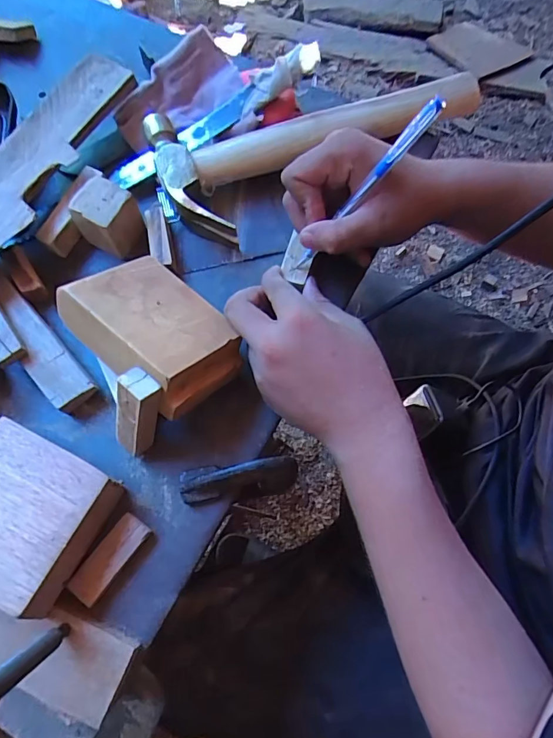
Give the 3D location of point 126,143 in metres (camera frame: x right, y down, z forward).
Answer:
(-0.131, -0.197, 0.408)

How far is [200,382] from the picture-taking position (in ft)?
0.952

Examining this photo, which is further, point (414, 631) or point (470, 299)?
point (470, 299)

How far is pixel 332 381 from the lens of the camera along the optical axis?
274 millimetres

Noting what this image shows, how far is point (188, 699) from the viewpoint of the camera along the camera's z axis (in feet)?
1.339

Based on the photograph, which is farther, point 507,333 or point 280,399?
point 507,333

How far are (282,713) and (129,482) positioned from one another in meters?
0.270

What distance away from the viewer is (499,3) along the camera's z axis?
5.483 ft

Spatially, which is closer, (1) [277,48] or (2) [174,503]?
(2) [174,503]

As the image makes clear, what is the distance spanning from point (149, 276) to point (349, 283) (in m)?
0.154

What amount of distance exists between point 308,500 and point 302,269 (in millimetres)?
737

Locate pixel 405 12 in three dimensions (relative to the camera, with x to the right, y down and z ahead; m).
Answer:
(0.439, -1.195, 1.553)

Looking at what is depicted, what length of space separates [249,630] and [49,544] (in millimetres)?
245

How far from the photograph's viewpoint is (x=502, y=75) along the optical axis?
1473mm

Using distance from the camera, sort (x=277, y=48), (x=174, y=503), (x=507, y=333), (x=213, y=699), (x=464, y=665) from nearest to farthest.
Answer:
(x=464, y=665)
(x=174, y=503)
(x=213, y=699)
(x=507, y=333)
(x=277, y=48)

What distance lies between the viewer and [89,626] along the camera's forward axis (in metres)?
0.270

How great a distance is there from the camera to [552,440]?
1.074 ft

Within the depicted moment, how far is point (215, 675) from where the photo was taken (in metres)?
0.410

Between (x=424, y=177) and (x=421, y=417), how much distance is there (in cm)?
22.2

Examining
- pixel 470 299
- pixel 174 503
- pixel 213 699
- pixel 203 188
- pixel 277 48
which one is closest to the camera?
pixel 174 503

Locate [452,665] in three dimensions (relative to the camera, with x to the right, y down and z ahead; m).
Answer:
(0.104, 0.175, 0.247)

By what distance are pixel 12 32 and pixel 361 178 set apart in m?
0.405

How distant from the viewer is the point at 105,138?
0.416 meters
